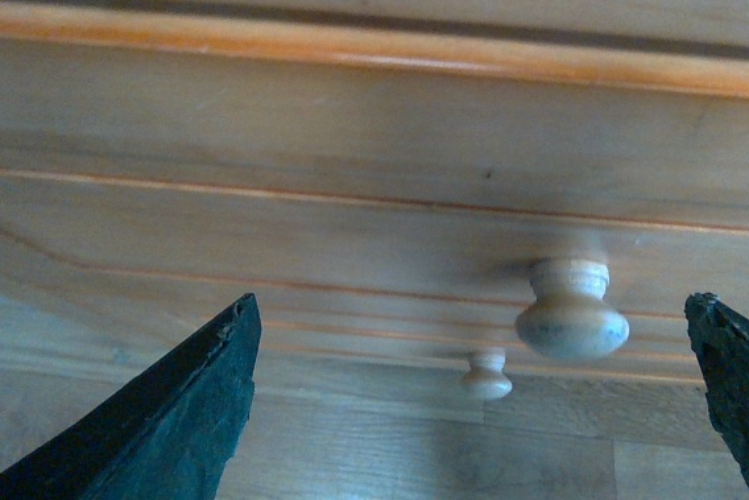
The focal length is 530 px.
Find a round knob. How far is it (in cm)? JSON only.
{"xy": [570, 325], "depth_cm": 10.8}
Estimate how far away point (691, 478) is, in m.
0.399
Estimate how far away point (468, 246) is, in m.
0.110
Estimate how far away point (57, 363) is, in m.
0.437
